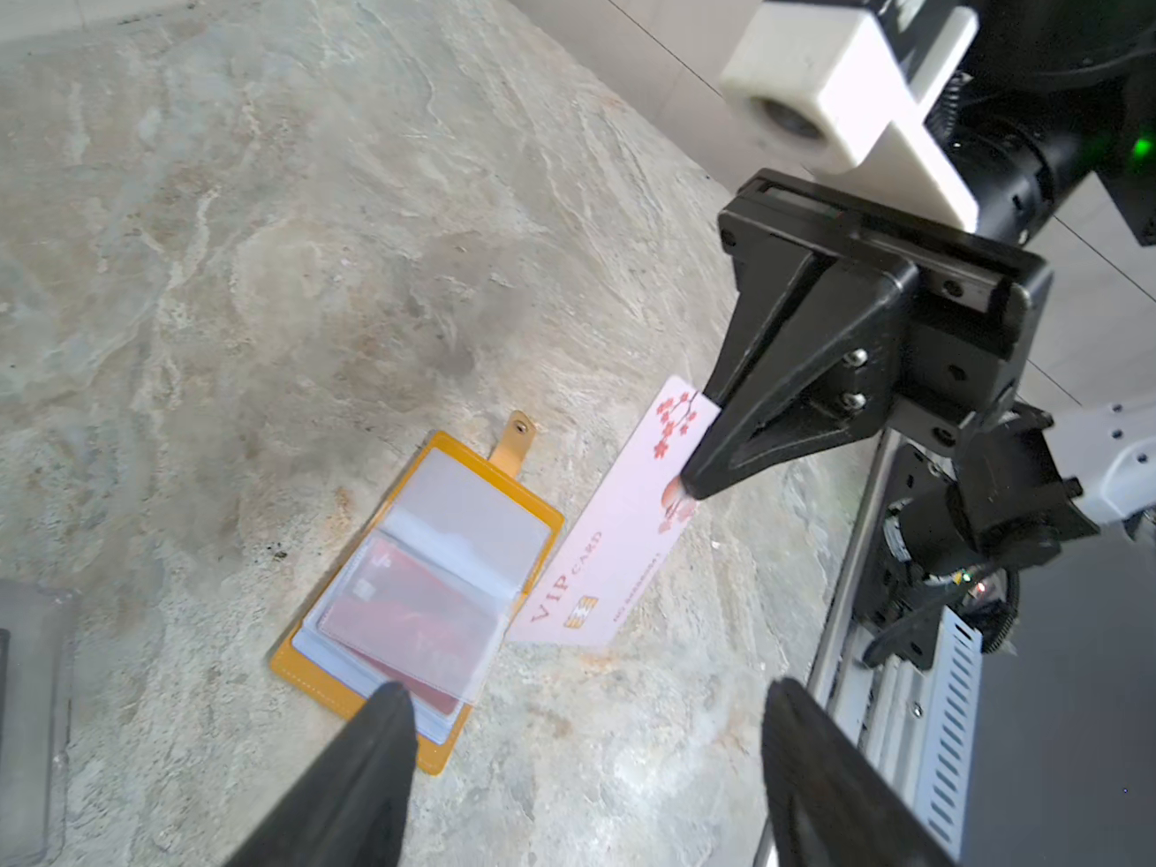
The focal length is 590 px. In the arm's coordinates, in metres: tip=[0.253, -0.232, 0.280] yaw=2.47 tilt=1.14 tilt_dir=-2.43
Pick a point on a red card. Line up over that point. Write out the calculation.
Red card: at (411, 625)
Where the gripper would land: (384, 804)
Gap right in the picture ≈ 0.000 m
Gap up in the picture ≈ 0.078 m
Picture right, in the arm's axes = (cos(yaw), sin(yaw)) = (cos(2.47), sin(2.47)) = (-0.783, 0.622)
Picture up, in the arm's axes = (-sin(yaw), cos(yaw)) = (-0.622, -0.783)
Move = gap right · picture right + gap up · picture up = 0.000 · (-0.783, 0.622) + 0.078 · (-0.622, -0.783) = (-0.049, -0.061) m
Goal = tip + move = (0.253, -0.232) + (-0.049, -0.061) = (0.204, -0.293) m
Length of the move = √((-0.049)² + (-0.061)²) = 0.078 m
Lined up before moving (within 0.02 m)? 0.078 ≥ 0.02, so no
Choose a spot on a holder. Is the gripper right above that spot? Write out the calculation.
Holder: at (432, 753)
Where the gripper would land: (384, 804)
Gap right in the picture ≈ 0.021 m
Gap up in the picture ≈ 0.020 m
Picture right, in the arm's axes = (cos(yaw), sin(yaw)) = (cos(2.47), sin(2.47)) = (-0.783, 0.622)
Picture up, in the arm's axes = (-sin(yaw), cos(yaw)) = (-0.622, -0.783)
Move = gap right · picture right + gap up · picture up = 0.021 · (-0.783, 0.622) + 0.020 · (-0.622, -0.783) = (-0.029, -0.003) m
Goal = tip + move = (0.253, -0.232) + (-0.029, -0.003) = (0.224, -0.235) m
Length of the move = √((-0.029)² + (-0.003)²) = 0.029 m
Lined up (within 0.02 m)? 0.029 ≥ 0.02, so no
